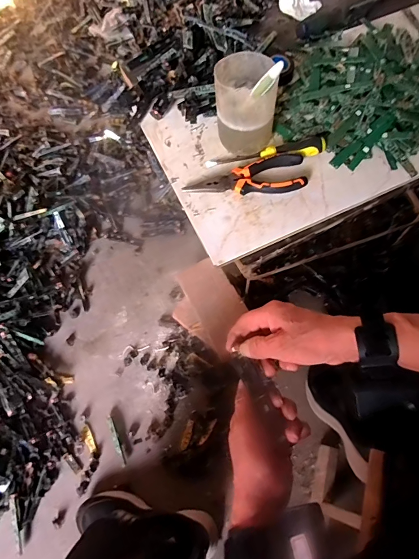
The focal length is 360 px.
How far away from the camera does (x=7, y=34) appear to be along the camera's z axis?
1.203m

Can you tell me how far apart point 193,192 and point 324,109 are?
0.223 metres

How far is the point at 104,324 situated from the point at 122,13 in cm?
103.9

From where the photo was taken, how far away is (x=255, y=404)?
394mm

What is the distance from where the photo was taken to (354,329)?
34.3 centimetres

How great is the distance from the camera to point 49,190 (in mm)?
959

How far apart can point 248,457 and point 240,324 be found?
0.443ft

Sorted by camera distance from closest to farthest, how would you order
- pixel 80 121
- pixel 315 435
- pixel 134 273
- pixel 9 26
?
pixel 315 435 < pixel 134 273 < pixel 80 121 < pixel 9 26

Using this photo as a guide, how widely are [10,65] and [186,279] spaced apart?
95.4 cm

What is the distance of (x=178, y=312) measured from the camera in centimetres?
83.8

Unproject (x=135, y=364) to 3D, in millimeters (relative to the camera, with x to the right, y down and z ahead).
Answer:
(-164, 190, 827)

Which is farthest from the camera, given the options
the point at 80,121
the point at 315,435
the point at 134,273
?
the point at 80,121

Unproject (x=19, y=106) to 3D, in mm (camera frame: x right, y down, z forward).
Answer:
(-572, -524, 1111)

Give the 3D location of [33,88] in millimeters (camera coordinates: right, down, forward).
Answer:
(-542, -589, 1131)

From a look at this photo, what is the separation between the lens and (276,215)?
1.505 ft

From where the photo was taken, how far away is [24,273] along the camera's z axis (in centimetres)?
90.3

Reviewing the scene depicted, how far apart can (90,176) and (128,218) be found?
15.8 cm

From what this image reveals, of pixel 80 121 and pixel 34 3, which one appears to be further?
pixel 34 3

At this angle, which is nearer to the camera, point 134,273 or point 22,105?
point 134,273

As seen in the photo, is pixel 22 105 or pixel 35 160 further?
pixel 22 105

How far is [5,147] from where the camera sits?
1.027m

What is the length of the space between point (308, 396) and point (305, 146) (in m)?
0.516

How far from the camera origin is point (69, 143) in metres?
1.041
